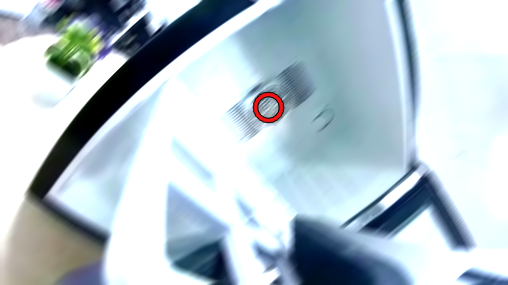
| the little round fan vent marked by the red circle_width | 83 millimeters |
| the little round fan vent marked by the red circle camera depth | 397 millimeters |
